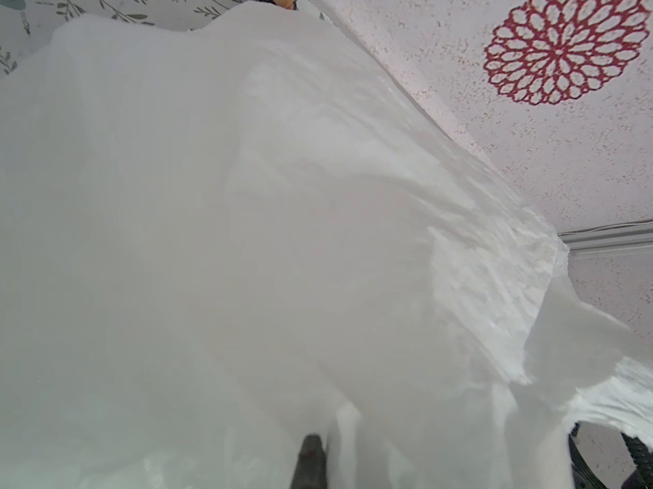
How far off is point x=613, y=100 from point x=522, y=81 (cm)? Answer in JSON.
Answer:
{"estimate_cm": 12.7}
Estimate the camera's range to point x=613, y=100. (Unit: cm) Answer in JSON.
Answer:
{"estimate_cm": 48.3}
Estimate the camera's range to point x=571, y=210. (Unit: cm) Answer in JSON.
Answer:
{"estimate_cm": 70.0}
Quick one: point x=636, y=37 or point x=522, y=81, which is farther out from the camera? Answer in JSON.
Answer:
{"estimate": "point x=522, y=81"}
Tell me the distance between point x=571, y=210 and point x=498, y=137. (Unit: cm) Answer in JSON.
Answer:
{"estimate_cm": 25.6}
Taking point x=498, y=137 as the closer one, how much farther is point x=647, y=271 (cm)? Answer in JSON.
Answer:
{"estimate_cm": 10.1}
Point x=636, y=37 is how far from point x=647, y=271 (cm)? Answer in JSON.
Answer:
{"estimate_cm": 48.6}
